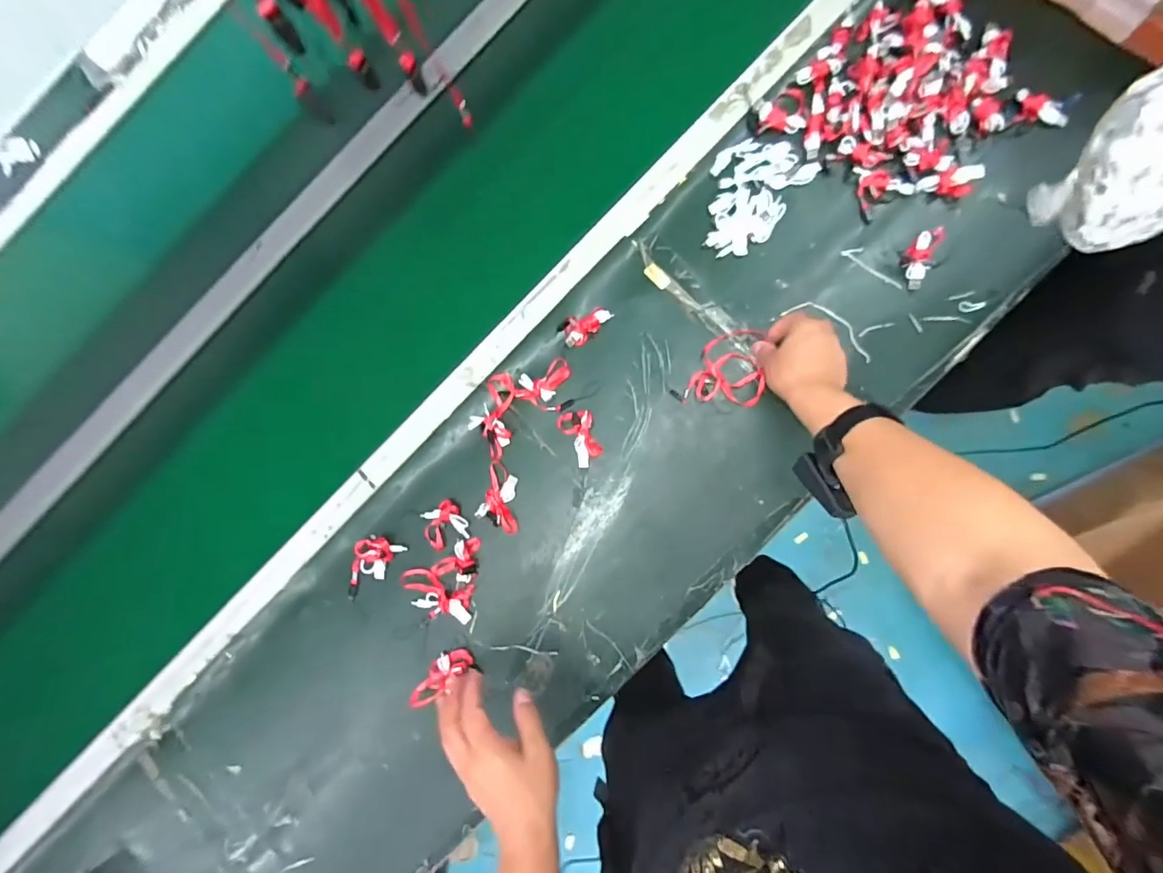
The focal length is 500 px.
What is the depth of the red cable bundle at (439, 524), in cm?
66.6
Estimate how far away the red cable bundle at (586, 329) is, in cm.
65.2
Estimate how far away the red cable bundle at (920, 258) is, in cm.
60.7
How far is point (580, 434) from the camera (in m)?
0.639
